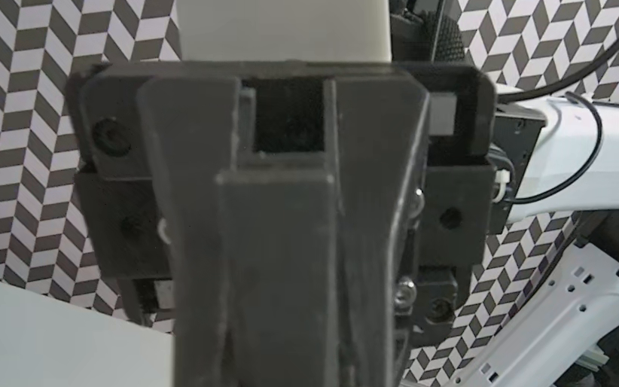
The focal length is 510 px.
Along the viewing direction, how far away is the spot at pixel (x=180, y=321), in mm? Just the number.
73
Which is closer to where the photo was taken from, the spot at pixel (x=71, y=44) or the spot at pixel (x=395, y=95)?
spot at pixel (x=395, y=95)
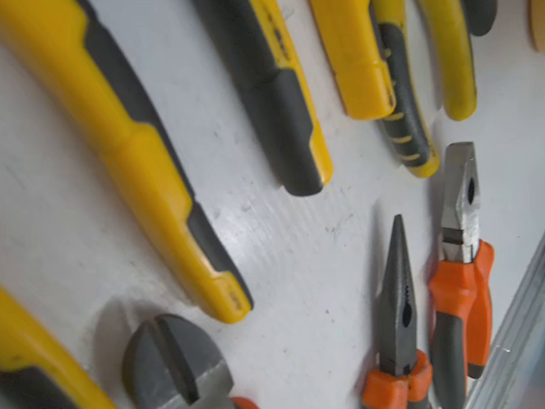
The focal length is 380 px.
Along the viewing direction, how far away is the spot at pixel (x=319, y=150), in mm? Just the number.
111
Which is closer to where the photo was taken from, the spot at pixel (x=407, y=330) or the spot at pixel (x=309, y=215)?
spot at pixel (x=309, y=215)
